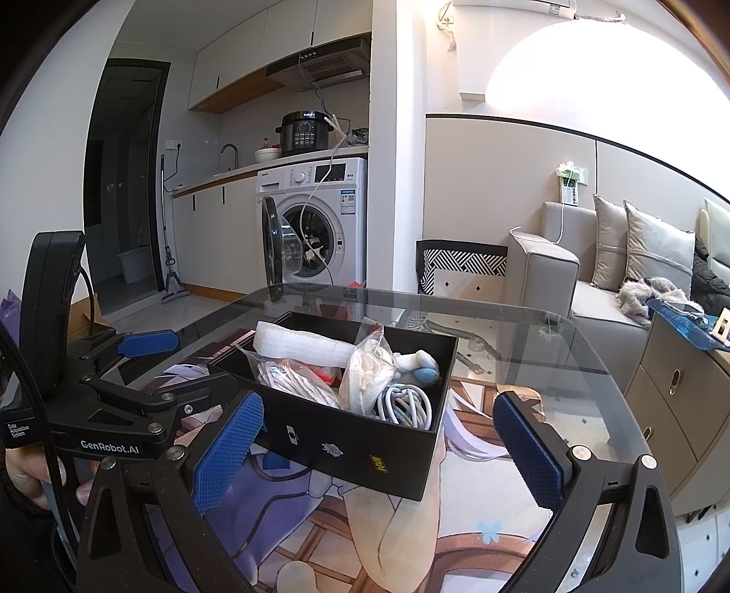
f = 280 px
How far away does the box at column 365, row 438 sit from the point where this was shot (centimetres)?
15 cm
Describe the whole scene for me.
This is a home interior with a glass-topped table in front, holding a black container filled with cables and plastic bags. Behind it are a kitchen area with a white washing machine on the left and a light-coloured sofa with cushions on the right. Black gripper parts with blue pads frame the view.
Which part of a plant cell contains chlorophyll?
The chloroplasts
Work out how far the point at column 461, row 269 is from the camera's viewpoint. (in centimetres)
158 cm
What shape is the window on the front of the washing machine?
The window on the front of the washing machine is round.
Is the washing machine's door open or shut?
Open
